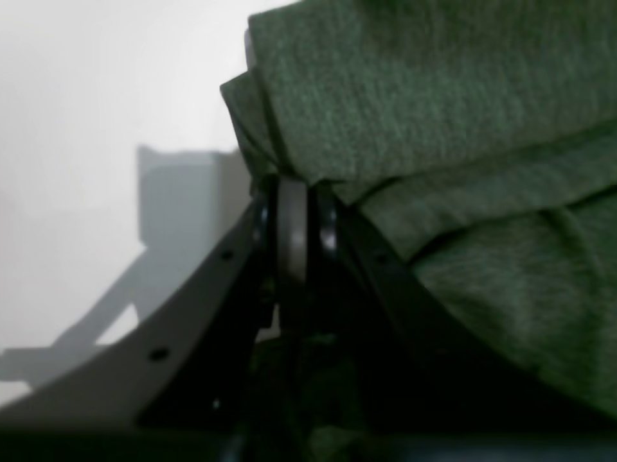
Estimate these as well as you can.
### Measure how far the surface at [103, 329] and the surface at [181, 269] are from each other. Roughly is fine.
Approximately 4 centimetres

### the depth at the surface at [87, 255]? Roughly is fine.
Approximately 13 centimetres

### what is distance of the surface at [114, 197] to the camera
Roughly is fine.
Approximately 13 centimetres

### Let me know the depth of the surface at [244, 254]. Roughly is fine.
Approximately 8 centimetres

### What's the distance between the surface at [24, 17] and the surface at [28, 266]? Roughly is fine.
Approximately 8 centimetres

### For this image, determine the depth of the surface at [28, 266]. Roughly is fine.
Approximately 13 centimetres

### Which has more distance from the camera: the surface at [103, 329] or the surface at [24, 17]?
The surface at [103, 329]

